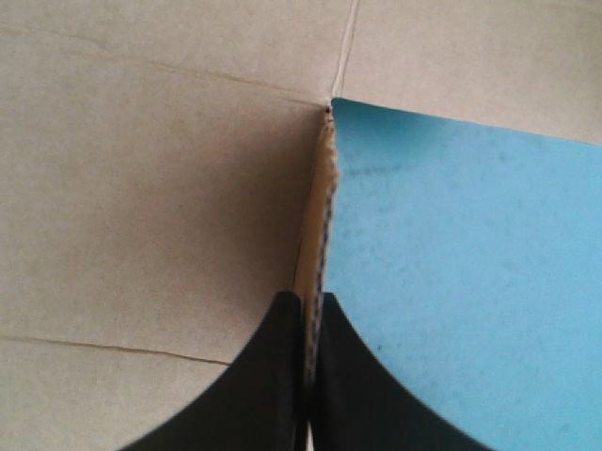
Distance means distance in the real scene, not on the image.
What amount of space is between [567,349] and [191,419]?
24.7cm

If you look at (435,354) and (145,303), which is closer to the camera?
(145,303)

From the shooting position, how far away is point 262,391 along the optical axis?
0.075 m

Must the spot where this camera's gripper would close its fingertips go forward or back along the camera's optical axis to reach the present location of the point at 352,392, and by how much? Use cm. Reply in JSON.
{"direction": "back", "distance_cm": 4.7}

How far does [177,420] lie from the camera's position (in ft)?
0.217

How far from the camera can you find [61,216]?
0.578 ft

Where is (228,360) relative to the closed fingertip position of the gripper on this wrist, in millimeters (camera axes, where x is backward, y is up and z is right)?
(-77, -35, -32)

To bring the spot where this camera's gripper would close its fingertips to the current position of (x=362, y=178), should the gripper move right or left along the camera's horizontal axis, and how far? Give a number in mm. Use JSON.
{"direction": "right", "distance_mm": 27}

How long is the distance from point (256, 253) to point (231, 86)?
0.070 meters

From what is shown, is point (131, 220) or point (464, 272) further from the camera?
point (464, 272)

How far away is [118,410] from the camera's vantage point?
18.9 cm

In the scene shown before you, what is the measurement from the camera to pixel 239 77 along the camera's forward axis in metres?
0.190

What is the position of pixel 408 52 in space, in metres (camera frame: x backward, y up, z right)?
(-0.210, 0.068, 0.049)

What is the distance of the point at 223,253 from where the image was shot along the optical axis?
0.195m

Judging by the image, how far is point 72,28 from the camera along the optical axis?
0.565 feet

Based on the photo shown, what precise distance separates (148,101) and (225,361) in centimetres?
11.2

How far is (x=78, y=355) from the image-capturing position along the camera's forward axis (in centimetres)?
18.2

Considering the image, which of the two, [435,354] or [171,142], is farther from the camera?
[435,354]

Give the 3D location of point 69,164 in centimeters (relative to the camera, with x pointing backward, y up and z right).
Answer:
(-17.5, 1.5, -8.6)

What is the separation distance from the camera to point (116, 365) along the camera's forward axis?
7.35 inches

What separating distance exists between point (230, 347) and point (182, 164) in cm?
8.0

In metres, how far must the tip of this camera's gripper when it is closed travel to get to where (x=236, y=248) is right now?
0.080

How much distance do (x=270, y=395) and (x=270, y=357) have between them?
1.2 cm

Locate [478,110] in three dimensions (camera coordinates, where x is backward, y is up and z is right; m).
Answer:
(-0.222, 0.044, 0.085)

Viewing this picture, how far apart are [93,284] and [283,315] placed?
10.9 centimetres
